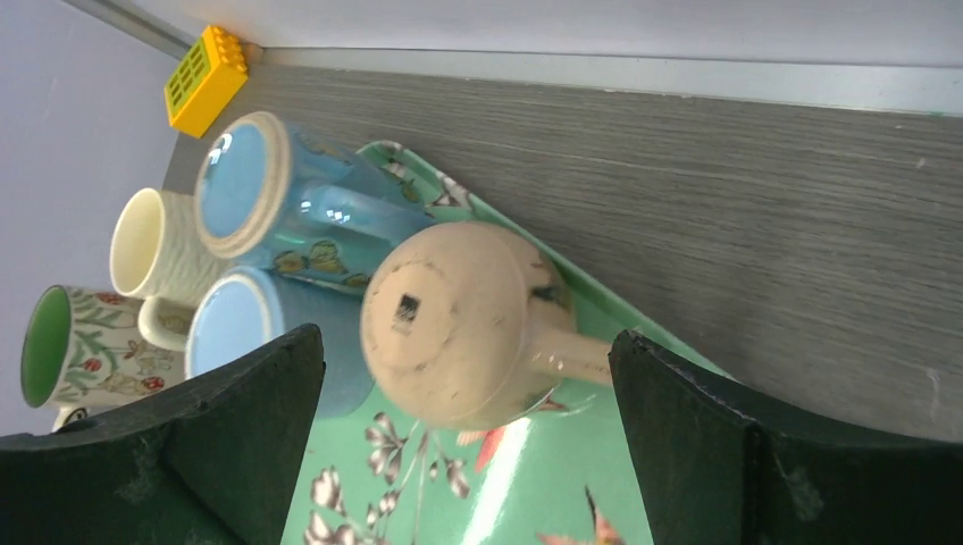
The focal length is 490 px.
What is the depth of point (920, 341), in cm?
18.9
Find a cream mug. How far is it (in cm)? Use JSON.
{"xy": [472, 345], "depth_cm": 19.7}
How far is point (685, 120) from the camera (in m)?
0.253
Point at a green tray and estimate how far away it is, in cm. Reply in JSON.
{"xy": [405, 483], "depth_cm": 30.7}
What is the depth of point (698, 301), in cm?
23.5
